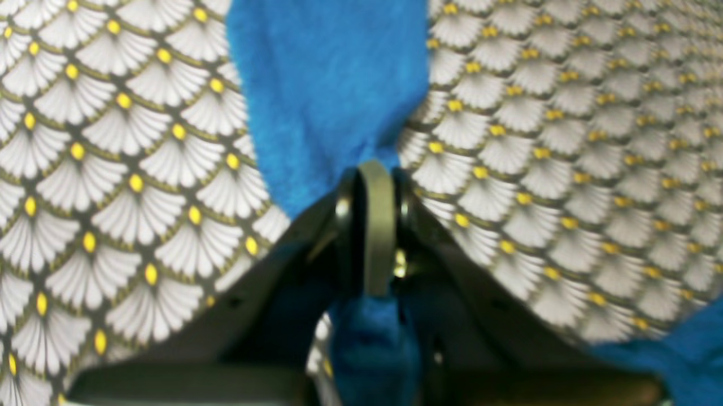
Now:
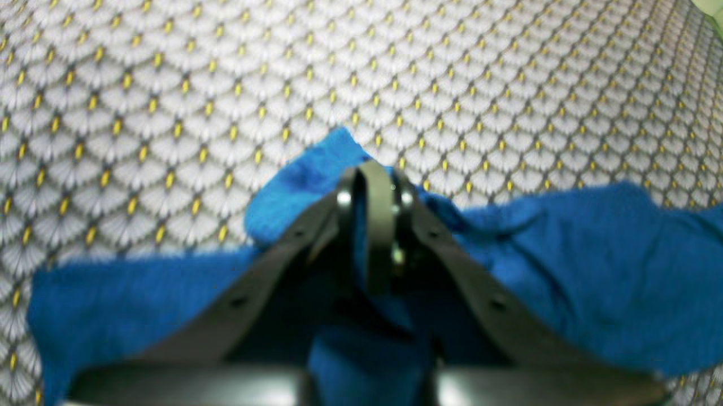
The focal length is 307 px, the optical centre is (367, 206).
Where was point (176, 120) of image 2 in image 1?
out of view
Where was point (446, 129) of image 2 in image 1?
hidden
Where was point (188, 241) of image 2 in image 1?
out of view
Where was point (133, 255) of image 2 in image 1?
out of view
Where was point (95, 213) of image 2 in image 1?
out of view
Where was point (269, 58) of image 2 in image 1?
out of view
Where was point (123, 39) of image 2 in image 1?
out of view
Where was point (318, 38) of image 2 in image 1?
out of view
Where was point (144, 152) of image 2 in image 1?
out of view
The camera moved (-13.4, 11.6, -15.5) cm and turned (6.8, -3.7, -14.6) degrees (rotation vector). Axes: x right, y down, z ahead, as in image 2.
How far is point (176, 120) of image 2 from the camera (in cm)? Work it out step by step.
In image 1: out of view, so can't triangulate
Depth by eye ≈ 23.1 cm
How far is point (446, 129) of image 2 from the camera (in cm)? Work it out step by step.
In image 1: hidden, so can't triangulate
Depth by eye ≈ 27.2 cm
